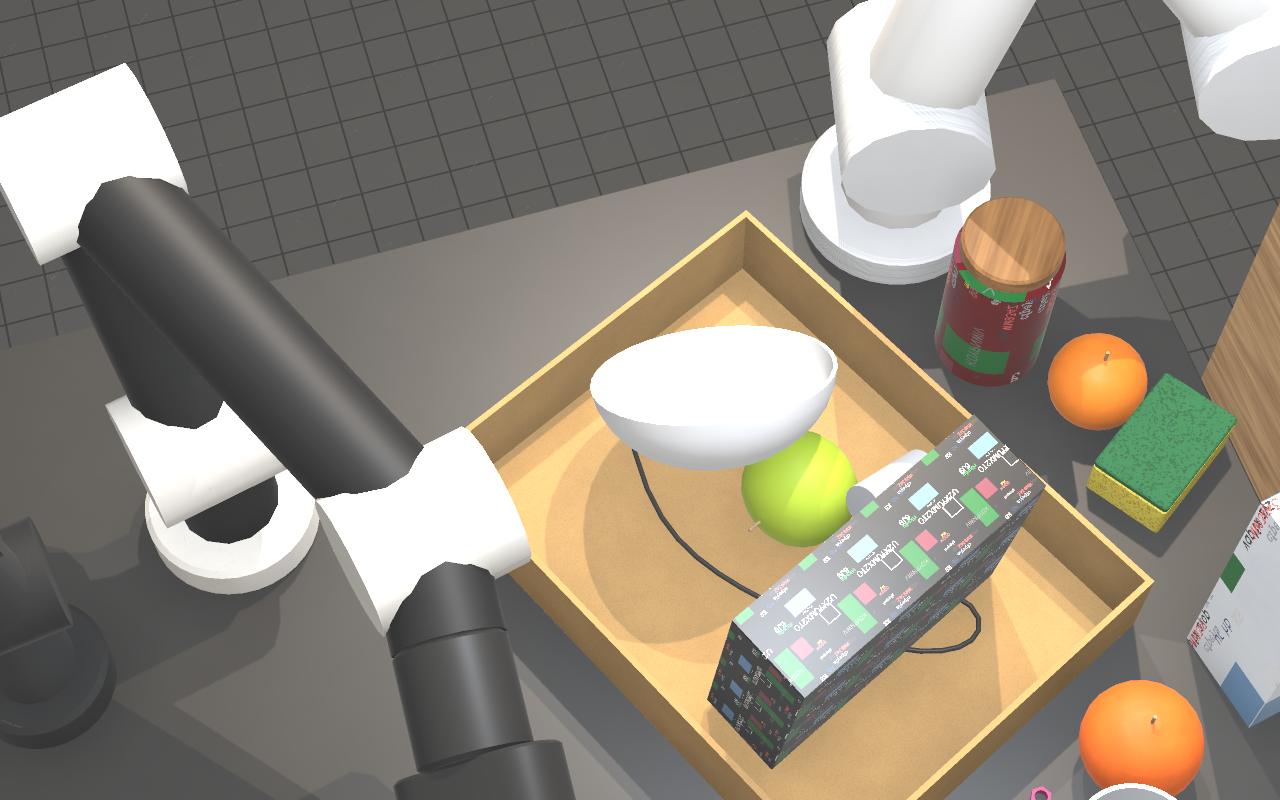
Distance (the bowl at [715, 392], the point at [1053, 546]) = 0.9 ft
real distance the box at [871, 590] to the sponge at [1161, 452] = 1.0 ft
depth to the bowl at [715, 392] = 5.3 ft
